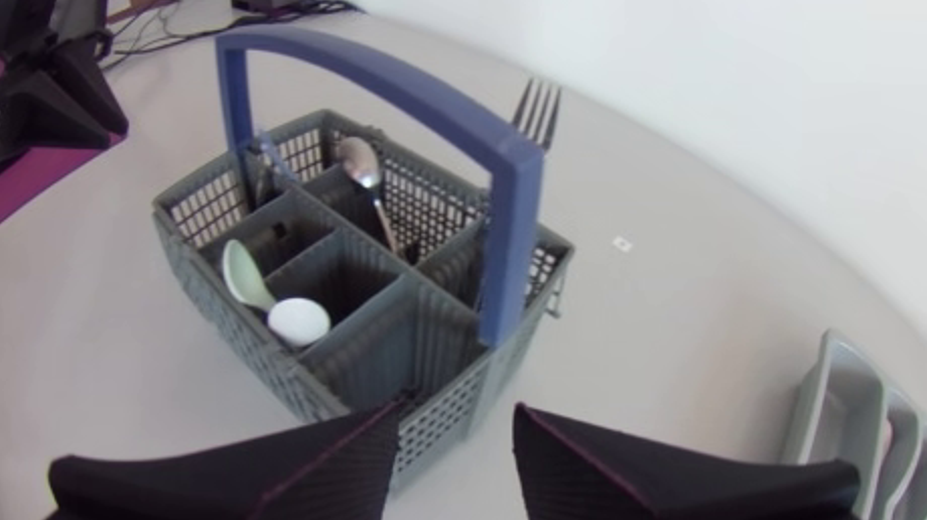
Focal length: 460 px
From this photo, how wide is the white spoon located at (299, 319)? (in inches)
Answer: Approximately 1.0 inches
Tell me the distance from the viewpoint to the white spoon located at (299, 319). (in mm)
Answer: Approximately 189 millimetres
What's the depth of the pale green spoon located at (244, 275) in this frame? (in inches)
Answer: Approximately 7.9 inches
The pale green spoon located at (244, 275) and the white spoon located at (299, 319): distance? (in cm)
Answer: Approximately 4.0 centimetres
